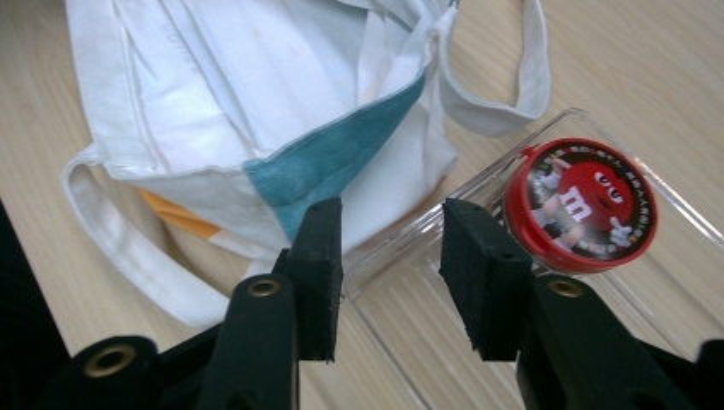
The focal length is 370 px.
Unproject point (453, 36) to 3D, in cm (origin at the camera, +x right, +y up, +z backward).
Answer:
(7.7, 14.0, -30.9)

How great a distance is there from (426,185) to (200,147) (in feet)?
0.467

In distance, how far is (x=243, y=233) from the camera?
18.1 cm

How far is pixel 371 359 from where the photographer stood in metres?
0.216

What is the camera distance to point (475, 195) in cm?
25.7

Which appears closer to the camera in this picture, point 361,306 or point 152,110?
point 361,306

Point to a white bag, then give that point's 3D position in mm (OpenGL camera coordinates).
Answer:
(258, 94), at (-77, 82, -277)

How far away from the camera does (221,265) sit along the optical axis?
0.232m

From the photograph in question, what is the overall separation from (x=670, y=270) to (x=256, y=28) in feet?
1.148

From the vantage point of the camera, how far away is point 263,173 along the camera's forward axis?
0.454ft

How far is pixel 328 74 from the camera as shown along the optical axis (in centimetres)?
28.7

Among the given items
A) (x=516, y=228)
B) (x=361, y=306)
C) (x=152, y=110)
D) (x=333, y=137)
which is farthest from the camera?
(x=152, y=110)

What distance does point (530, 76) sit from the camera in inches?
10.99

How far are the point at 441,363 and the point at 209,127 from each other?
0.206 m

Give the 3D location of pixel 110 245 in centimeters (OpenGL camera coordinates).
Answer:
(-13.4, -2.2, -19.6)

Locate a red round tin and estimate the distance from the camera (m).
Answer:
(583,205), 0.167 m

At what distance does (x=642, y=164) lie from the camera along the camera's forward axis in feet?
0.895

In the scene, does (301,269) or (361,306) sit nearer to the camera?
(301,269)

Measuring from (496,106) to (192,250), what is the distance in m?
0.199
